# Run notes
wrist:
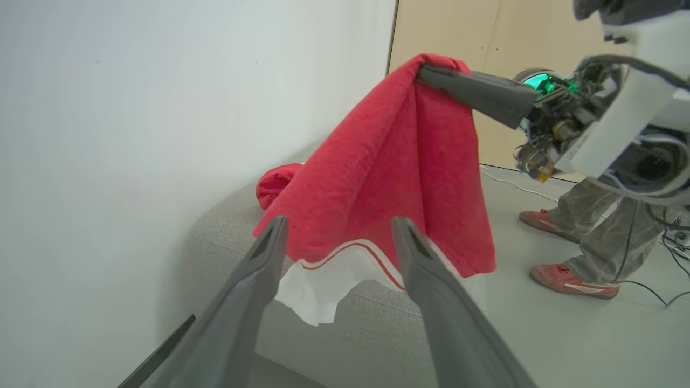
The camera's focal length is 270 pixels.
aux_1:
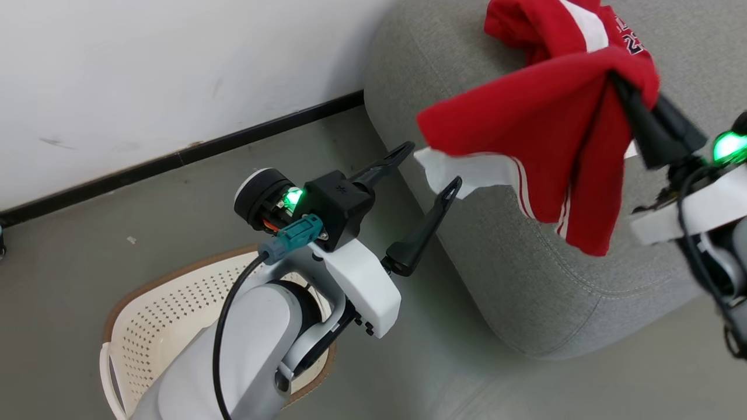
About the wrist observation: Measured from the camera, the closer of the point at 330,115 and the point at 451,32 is the point at 330,115.
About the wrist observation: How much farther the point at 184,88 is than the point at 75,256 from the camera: 9.6 centimeters.
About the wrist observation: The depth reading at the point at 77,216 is 35.0 centimeters.
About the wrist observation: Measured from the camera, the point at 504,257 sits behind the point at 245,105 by 37.9 centimeters.
